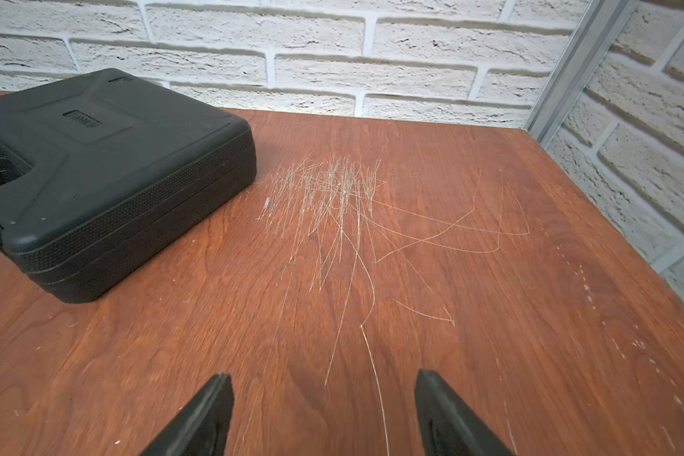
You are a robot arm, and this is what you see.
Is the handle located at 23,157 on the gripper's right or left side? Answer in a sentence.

Compared with the jaws, the handle located at 23,157 is off to the left.

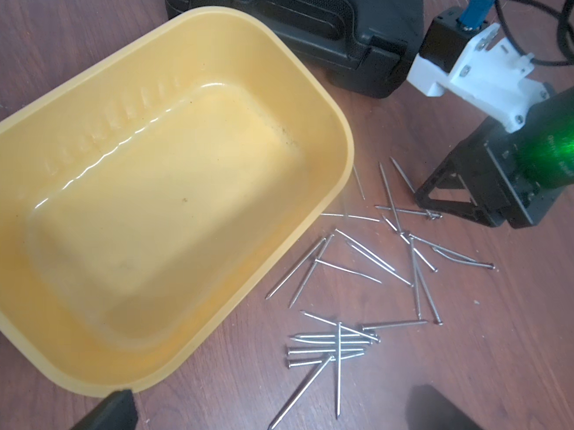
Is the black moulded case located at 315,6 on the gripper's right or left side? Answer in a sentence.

Compared with the jaws, the black moulded case located at 315,6 is off to the right.

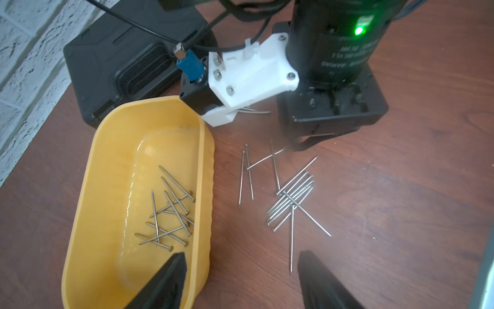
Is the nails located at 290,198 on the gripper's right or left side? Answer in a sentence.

Compared with the jaws, the nails located at 290,198 is off to the right.

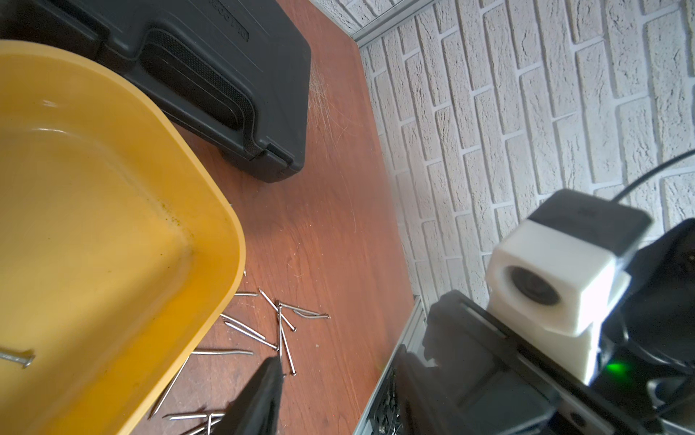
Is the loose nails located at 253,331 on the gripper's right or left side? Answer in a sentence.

Compared with the jaws, the loose nails located at 253,331 is off to the left.

